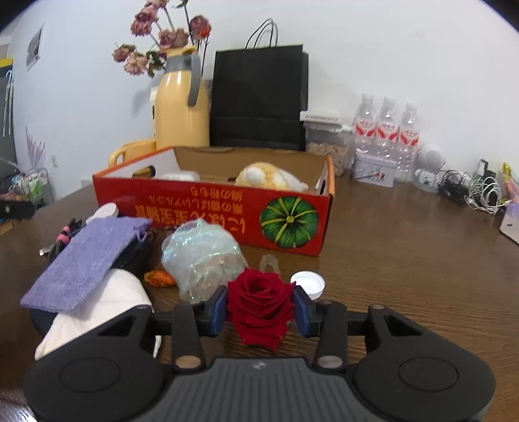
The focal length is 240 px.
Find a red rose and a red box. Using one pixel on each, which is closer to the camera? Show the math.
Red rose: at (259, 305), depth: about 12.5 cm
Red box: at (211, 211), depth: about 26.0 cm
Compare the depths: 12.5 < 26.0
Closer: red rose
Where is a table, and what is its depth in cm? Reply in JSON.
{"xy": [405, 260], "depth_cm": 25.5}
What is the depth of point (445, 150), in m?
0.520
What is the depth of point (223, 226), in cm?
26.6
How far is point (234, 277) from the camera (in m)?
0.178
